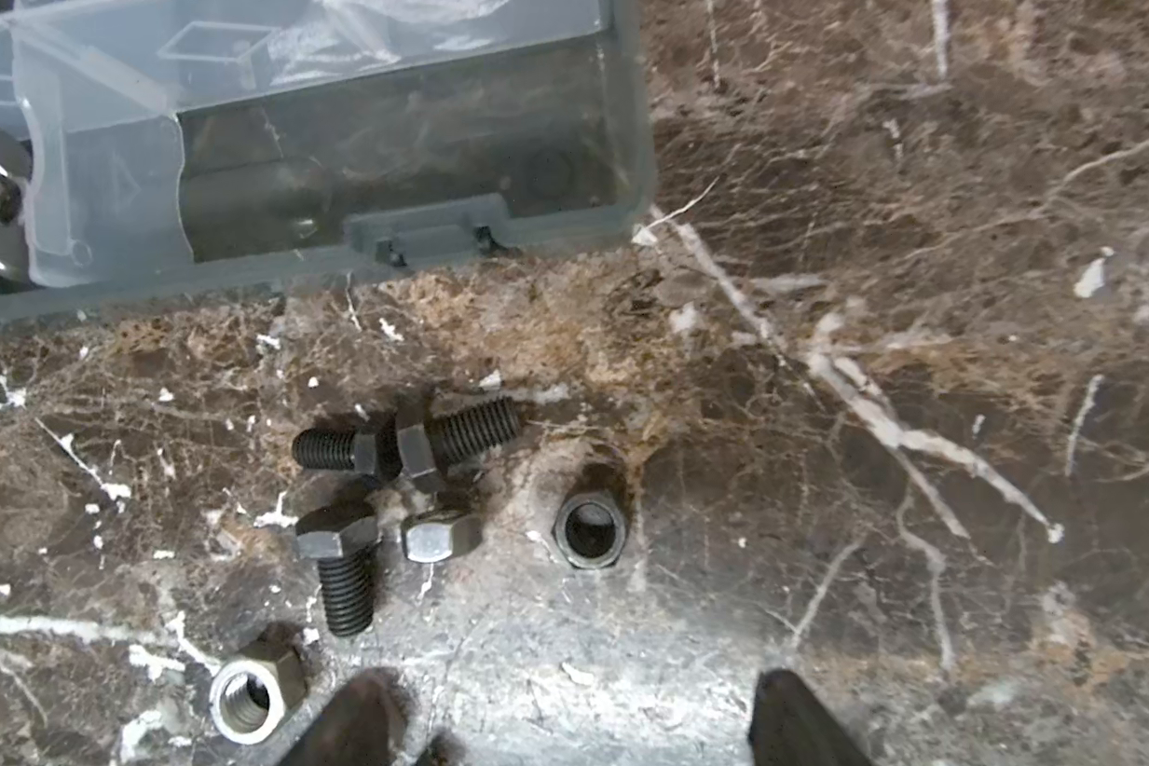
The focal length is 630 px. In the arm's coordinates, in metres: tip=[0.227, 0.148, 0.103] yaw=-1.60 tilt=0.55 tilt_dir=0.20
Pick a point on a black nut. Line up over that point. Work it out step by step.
Black nut: at (590, 531)
Spot straight below the gripper: (614, 565)
Offset right in the image ~ -0.008 m
Offset up in the image ~ 0.008 m
Image right, in the arm's axes = (cos(yaw), sin(yaw)) = (cos(-1.60), sin(-1.60)) = (-0.029, -1.000)
Image up, in the arm's axes = (-sin(yaw), cos(yaw)) = (1.000, -0.029)
Move = offset right * image right + offset up * image up = -0.008 * (-0.029, -1.000) + 0.008 * (1.000, -0.029) = (0.008, 0.008) m
Target = tip + move = (0.227, 0.148) + (0.008, 0.008) = (0.235, 0.156) m
Length of the move = sqrt(0.008**2 + 0.008**2) = 0.011 m
Already lined up (within 0.02 m)? 0.011 < 0.02, so yes
